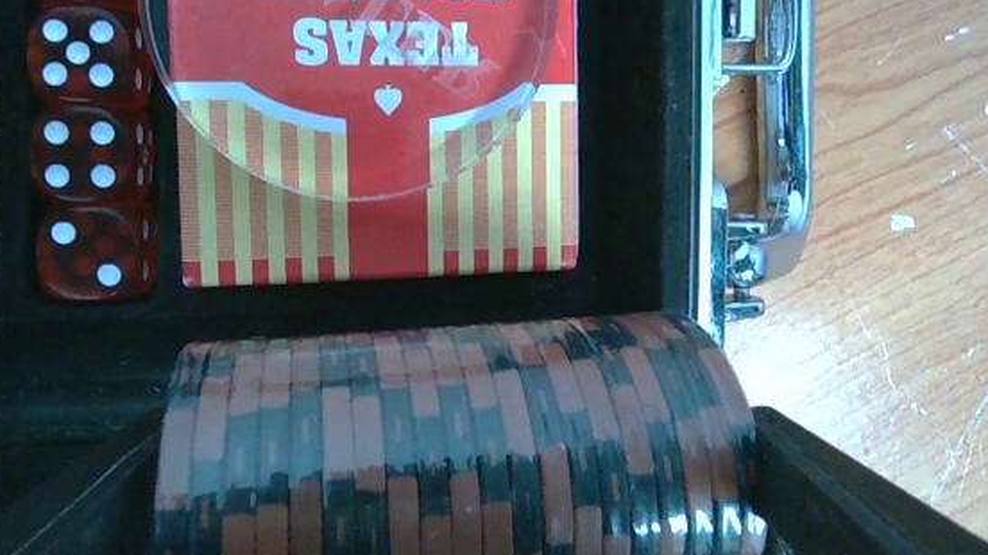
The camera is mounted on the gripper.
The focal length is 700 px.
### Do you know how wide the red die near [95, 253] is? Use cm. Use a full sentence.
Side to side, the width of the red die near [95, 253] is about 1.8 cm.

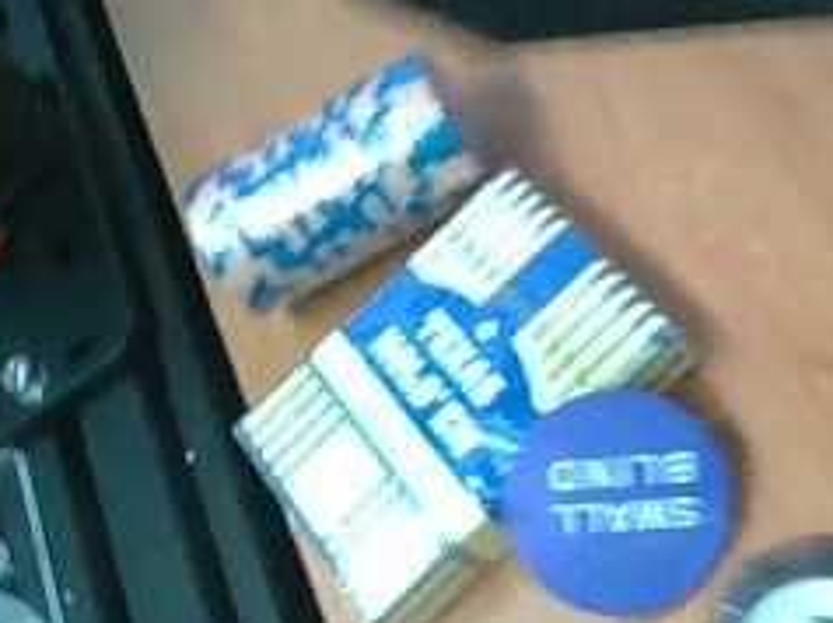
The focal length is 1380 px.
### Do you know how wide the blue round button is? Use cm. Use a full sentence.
Side to side, the width of the blue round button is about 4.7 cm.

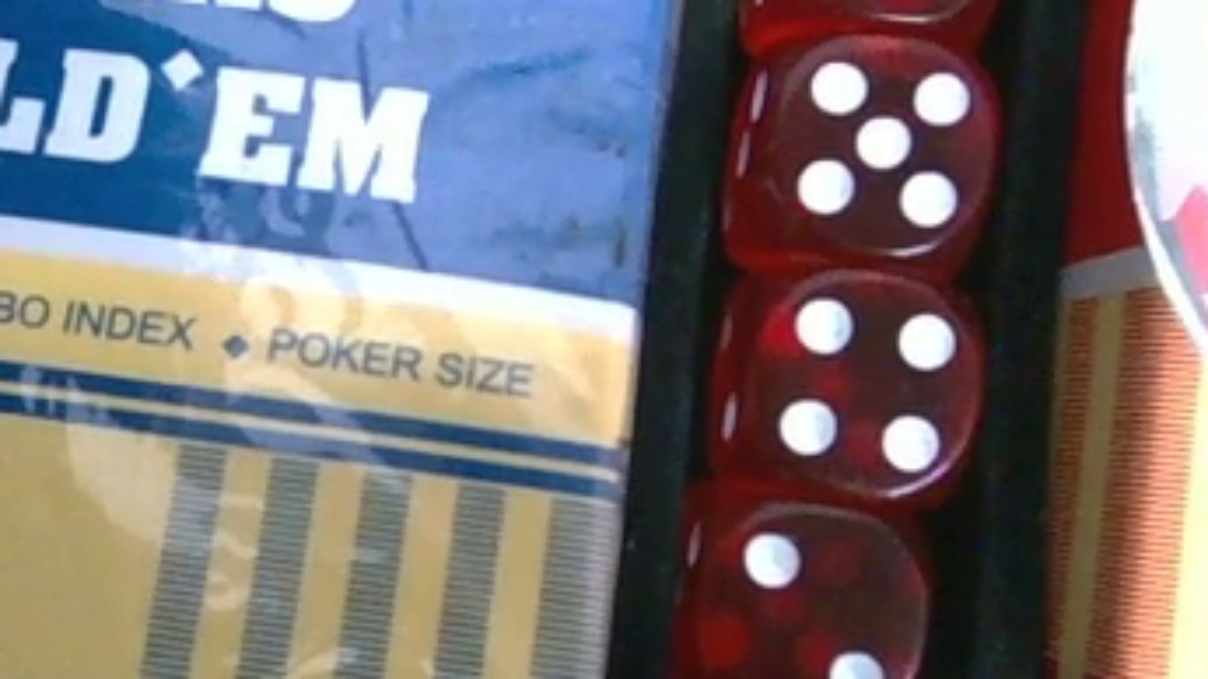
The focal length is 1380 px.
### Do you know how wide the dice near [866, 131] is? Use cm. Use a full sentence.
Side to side, the width of the dice near [866, 131] is about 1.7 cm.

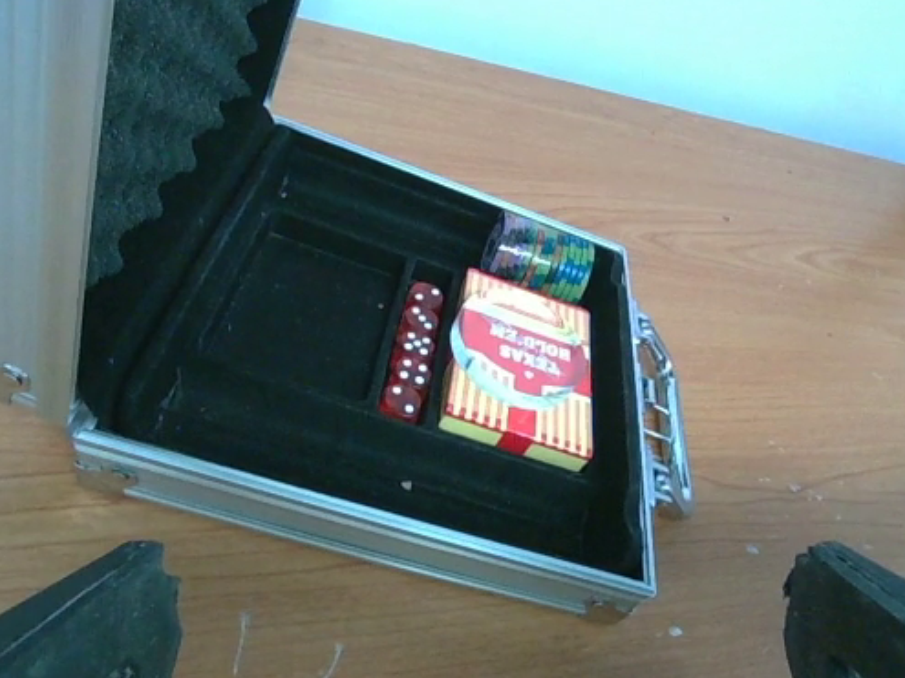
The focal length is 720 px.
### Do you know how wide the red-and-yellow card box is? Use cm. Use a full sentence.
Side to side, the width of the red-and-yellow card box is about 6.7 cm.

